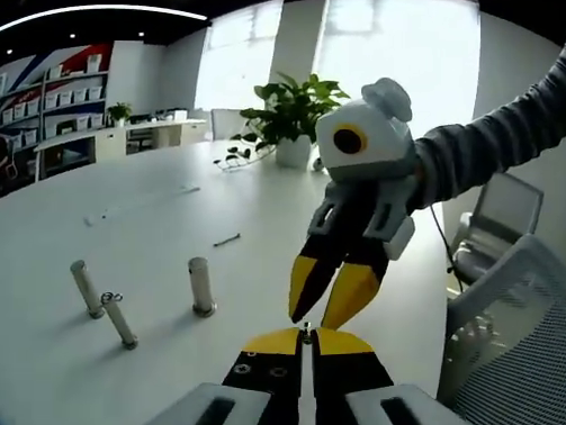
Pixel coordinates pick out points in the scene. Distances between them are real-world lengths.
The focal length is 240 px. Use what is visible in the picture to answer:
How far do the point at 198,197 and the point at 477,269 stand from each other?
1301 mm

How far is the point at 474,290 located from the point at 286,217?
1.195ft

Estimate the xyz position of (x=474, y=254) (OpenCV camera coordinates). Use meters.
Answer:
(1.082, 0.228, 1.022)

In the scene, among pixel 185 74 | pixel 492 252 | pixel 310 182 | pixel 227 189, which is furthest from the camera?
pixel 185 74

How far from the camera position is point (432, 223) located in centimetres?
55.6

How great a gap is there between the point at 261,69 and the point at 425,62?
7.165 feet

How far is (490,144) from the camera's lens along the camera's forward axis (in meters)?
0.21

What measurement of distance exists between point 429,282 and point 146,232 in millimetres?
477

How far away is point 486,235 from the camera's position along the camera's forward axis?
1.12 m

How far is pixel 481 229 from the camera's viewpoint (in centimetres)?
115.1

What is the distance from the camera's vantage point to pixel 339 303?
13.6 centimetres

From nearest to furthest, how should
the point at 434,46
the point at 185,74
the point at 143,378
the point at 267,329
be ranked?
the point at 143,378, the point at 267,329, the point at 434,46, the point at 185,74

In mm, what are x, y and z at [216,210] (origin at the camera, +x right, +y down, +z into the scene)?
(-134, -4, 470)

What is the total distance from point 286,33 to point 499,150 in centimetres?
311.6

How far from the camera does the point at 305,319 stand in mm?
242

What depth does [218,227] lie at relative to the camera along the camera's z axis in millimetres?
410

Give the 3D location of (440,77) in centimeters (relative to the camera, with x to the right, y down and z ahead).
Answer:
(156.8, -143.2, 176.1)

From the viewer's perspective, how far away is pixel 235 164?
83.1cm

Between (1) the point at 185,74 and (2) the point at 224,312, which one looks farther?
(1) the point at 185,74

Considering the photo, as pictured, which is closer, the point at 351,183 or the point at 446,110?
the point at 351,183

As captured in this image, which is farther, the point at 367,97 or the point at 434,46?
the point at 434,46

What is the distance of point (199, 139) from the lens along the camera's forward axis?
325.8 centimetres

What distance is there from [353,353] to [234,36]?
14.222ft
